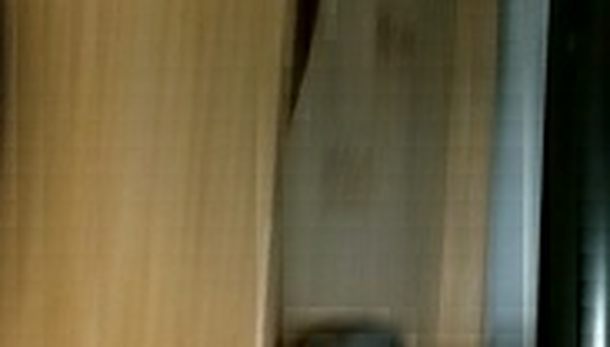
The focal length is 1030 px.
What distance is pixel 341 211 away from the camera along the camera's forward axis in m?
0.20

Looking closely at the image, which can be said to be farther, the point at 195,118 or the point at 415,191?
the point at 415,191

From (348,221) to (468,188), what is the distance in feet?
0.23

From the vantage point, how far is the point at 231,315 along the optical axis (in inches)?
6.35

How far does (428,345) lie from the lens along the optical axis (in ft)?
0.82

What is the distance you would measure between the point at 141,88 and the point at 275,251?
0.114 feet

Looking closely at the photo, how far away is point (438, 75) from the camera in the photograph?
25.0cm

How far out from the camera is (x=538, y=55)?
0.905 ft

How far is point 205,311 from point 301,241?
0.03m

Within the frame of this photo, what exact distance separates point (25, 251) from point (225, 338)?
0.126ft

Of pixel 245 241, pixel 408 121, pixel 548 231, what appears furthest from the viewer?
pixel 408 121

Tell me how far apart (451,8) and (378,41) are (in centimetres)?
5.1

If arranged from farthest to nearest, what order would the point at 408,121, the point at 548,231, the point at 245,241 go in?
the point at 408,121, the point at 548,231, the point at 245,241

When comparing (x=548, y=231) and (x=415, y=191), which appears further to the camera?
(x=415, y=191)

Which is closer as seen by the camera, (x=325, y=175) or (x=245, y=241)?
(x=245, y=241)

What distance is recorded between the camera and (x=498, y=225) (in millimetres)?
274

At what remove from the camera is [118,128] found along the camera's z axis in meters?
0.17

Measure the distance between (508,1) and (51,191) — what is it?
14.9cm

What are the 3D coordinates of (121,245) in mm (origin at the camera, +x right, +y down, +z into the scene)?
(-28, 11, 170)

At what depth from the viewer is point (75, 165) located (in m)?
0.17

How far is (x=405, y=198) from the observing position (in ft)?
0.76

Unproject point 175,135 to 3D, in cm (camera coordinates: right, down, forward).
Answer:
(-2.0, -0.6, 16.8)

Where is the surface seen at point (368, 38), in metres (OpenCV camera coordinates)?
(0.013, -0.028, 0.210)
